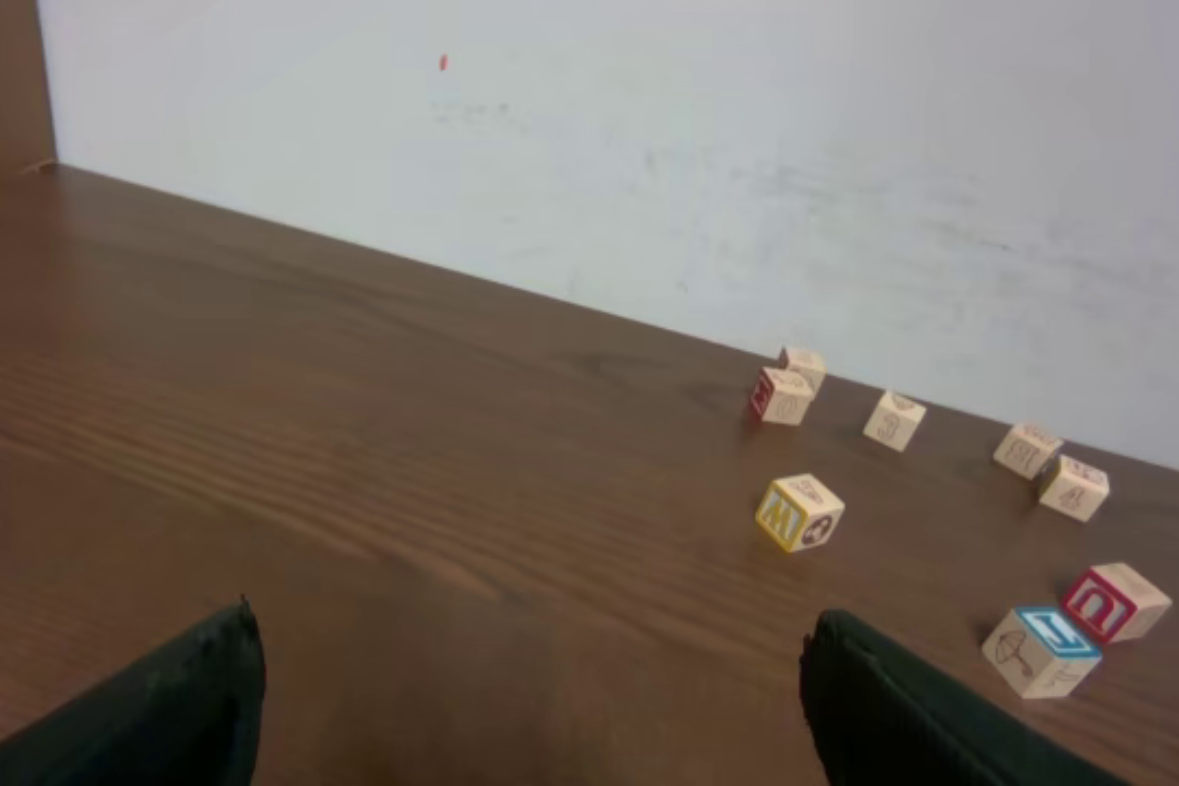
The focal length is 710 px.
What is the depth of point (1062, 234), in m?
0.523
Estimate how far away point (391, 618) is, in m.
0.304
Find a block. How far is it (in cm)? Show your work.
Pixel: (1038, 647)
Opposite edges: (1009, 683), (1069, 623)
Span in the image = √((1069 − 1009)² + (683 − 623)²) = 85 px
Physical span ≈ 4.0 cm
Depth = focal length × physical span ÷ span in the image = 710 × 4.0 ÷ 85 = 33.4 cm
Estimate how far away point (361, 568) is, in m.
0.324
